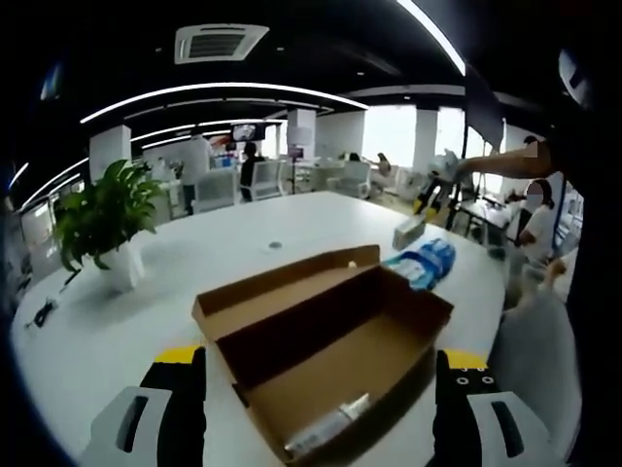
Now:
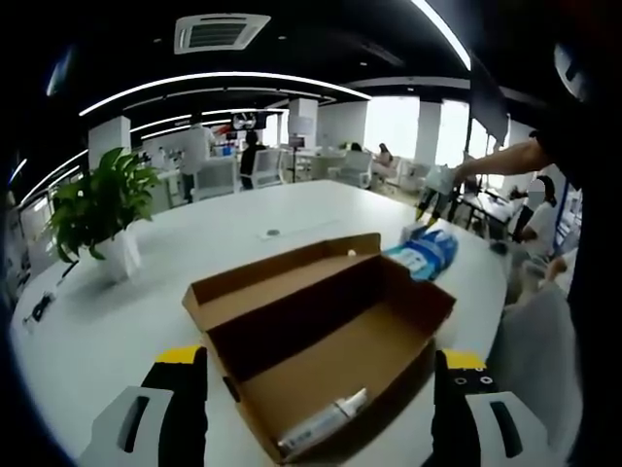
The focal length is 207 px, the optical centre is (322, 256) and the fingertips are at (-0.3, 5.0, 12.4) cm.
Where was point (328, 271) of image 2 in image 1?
[329, 283]
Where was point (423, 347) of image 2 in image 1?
[422, 354]
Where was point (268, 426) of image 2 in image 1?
[276, 431]
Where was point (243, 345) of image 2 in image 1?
[250, 355]
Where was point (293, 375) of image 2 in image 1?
[300, 382]
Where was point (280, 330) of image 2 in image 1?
[286, 339]
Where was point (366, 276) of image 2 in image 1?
[367, 287]
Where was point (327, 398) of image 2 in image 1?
[331, 403]
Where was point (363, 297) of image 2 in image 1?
[365, 307]
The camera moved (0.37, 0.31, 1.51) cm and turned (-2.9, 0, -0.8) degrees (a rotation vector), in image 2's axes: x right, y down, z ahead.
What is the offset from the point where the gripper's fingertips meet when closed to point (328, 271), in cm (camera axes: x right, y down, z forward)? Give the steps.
Same point in image 1: (329, 283)
Lens distortion: small
Corrected for the turn = (329, 283) rotated by (2.9, 0, 0.8) degrees = (329, 273)
Disparity in y = 273 - 271 = 2 px, too small to triangulate
Depth by eye ≈ 30.8 cm
Right of the camera = (x - centre x) · depth / focal length = (328 - 322) · 30.8 / 207 = 0.9 cm
Down from the camera = (y - centre y) · depth / focal length = (271 - 256) · 30.8 / 207 = 2.2 cm
Offset = (right, down, depth) - fingertips = (0.9, 2.2, 30.8) - (-0.3, 5.0, 12.4) = (1.2, -2.8, 18.4) cm
Is that point where the fingertips would close? no
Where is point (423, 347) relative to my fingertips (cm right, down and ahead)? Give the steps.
Same point in image 1: (422, 354)
Lens distortion: too large to triangulate
Depth by eye ≈ 19.0 cm
Right of the camera ≈ 11.0 cm
Down from the camera ≈ 9.9 cm
Offset = (right, down, depth) - fingertips = (11.0, 9.9, 19.0) - (-0.3, 5.0, 12.4) = (11.3, 4.9, 6.6) cm
Is that point where the fingertips would close? no
